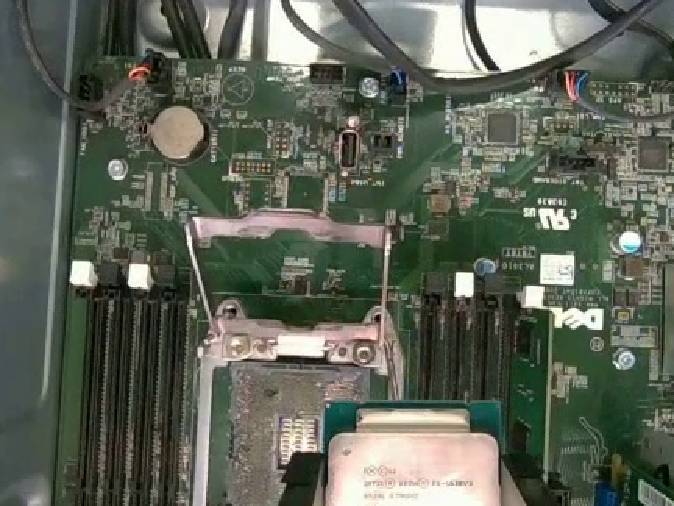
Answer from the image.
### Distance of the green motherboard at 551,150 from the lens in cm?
23.1cm.

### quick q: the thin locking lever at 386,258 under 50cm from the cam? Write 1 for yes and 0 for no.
1

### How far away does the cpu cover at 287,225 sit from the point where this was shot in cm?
23.5cm.

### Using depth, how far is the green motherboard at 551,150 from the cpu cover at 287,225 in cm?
10.4cm.

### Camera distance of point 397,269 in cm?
23.3cm.

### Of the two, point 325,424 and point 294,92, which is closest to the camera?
Point 325,424.

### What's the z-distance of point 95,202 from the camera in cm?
24.1cm.

